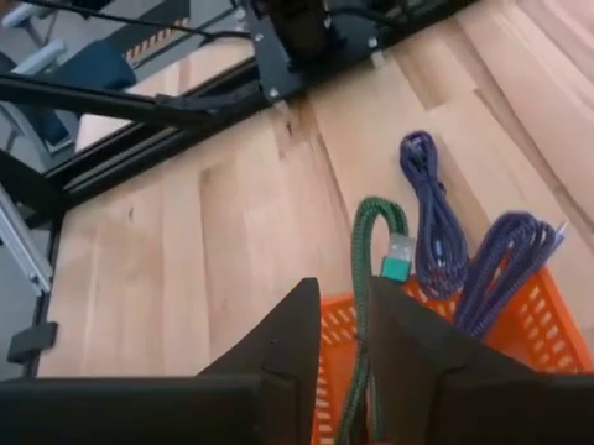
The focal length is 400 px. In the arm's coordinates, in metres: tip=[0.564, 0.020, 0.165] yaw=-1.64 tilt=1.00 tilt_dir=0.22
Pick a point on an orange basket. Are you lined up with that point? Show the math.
Orange basket: pixel (536, 335)
Where the gripper would land if lowered vertically: (439, 398)
Error right in the image ≈ 0.059 m
Error up in the image ≈ 0.025 m
Image right, in the arm's axes = (cos(yaw), sin(yaw)) = (cos(-1.64), sin(-1.64)) = (-0.069, -0.998)
Image up, in the arm's axes = (-sin(yaw), cos(yaw)) = (0.998, -0.069)
Move = error right × image right + error up × image up = 0.059 × (-0.069, -0.998) + 0.025 × (0.998, -0.069) = (0.021, -0.061) m
Goal = tip + move = (0.564, 0.020) + (0.021, -0.061) = (0.585, -0.041) m
Length of the move = √(0.021² + (-0.061)²) = 0.065 m
Lined up (within 0.02 m)? 0.065 ≥ 0.02, so no
